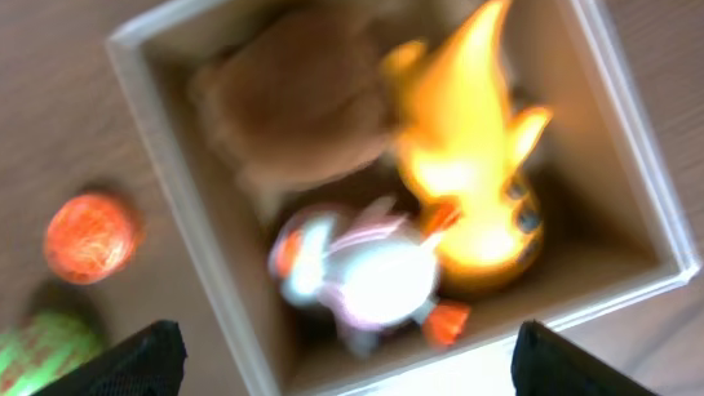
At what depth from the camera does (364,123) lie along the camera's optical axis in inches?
8.06

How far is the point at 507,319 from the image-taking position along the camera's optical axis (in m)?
0.18

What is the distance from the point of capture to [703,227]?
26.5 cm

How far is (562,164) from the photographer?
23.8 cm

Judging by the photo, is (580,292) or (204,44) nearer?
(580,292)

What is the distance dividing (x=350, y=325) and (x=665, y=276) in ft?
0.45

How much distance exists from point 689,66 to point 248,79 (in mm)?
265

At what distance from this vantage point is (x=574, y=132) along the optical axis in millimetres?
209

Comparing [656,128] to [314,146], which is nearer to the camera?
[314,146]

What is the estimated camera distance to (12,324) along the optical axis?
0.30 meters

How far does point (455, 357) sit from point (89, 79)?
291 millimetres

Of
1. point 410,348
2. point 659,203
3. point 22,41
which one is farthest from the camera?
point 22,41

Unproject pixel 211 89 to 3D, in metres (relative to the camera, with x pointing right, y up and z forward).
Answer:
(-0.069, 0.053, 0.204)

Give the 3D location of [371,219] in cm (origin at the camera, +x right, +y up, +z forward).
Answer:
(1.0, -1.1, 21.6)

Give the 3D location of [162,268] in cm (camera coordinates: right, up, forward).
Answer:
(-13.3, -5.0, 28.9)

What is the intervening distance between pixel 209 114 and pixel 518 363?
6.91 inches

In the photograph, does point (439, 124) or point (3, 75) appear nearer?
point (439, 124)

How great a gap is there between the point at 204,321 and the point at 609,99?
26.9cm

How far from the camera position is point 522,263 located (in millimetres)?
220

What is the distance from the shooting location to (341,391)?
187 mm

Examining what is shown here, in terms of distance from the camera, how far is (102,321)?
11.57 inches

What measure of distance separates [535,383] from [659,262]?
0.428 feet

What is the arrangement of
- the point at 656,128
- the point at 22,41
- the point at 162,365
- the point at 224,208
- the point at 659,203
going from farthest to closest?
the point at 22,41 > the point at 656,128 > the point at 224,208 > the point at 659,203 > the point at 162,365
